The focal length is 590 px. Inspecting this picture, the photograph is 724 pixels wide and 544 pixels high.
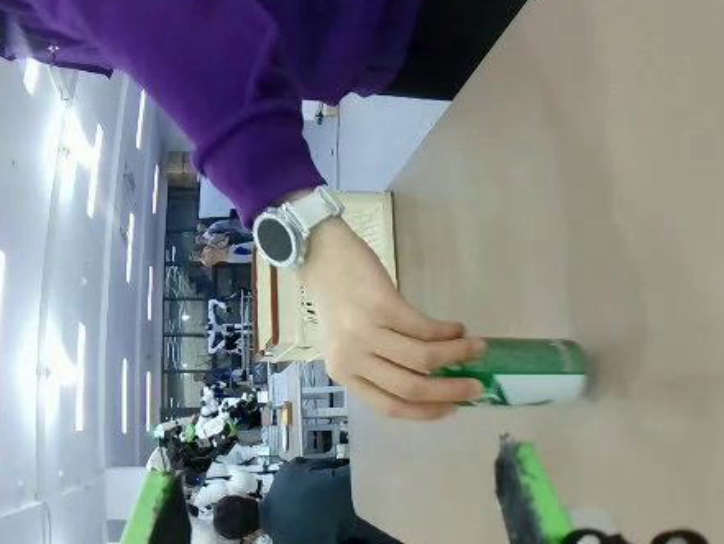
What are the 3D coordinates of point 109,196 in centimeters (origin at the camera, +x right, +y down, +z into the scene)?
(-226.8, -70.0, 494.8)

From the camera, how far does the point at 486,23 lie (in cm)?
71.9

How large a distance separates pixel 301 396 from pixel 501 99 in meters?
4.481

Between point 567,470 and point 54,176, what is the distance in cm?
450.6

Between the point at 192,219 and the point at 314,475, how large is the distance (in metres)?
3.643

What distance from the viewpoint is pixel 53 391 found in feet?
13.583

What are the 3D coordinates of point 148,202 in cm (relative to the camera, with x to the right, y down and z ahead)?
(-197.2, -65.4, 520.0)

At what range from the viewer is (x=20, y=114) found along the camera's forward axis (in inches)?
129.04

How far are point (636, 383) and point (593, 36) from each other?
11.24 inches

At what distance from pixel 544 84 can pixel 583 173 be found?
11.2cm

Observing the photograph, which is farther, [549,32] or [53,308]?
[53,308]

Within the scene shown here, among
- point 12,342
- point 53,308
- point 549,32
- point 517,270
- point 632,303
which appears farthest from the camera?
point 53,308

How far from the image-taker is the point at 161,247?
207.38 inches

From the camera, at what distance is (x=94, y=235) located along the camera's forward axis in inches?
190.53

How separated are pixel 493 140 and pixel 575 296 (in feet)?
0.751

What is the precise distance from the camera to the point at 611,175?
0.436 metres

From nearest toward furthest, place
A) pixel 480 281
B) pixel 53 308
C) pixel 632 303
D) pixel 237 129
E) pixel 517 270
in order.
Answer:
pixel 632 303
pixel 237 129
pixel 517 270
pixel 480 281
pixel 53 308

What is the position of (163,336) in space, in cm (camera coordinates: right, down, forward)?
(-182.8, 57.9, 519.2)

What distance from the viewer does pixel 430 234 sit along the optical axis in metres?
0.820

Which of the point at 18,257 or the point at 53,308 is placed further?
the point at 53,308

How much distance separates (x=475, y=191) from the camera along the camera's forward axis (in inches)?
26.75

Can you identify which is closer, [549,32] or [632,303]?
[632,303]

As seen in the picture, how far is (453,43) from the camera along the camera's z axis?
0.745 meters
